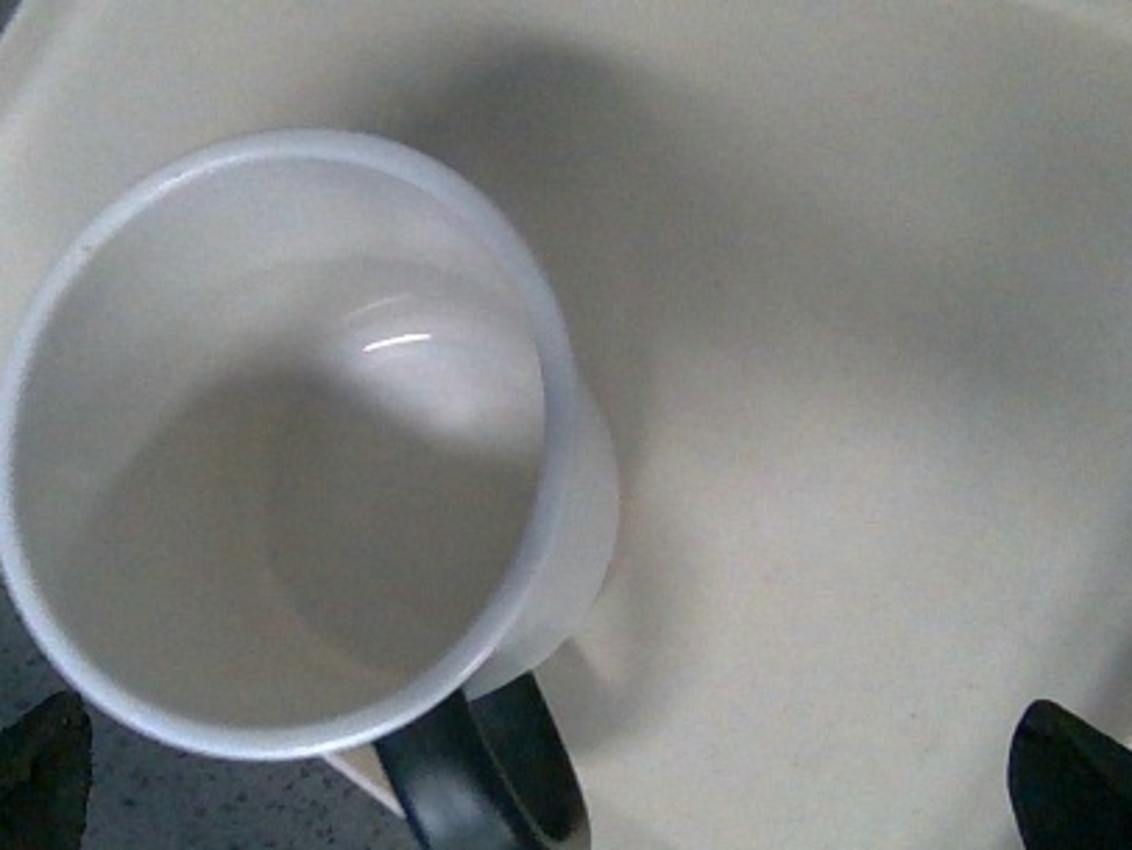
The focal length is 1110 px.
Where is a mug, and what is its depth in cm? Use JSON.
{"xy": [308, 497], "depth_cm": 24.7}
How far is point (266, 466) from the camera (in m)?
0.249
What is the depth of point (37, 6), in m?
0.284
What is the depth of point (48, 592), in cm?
16.6
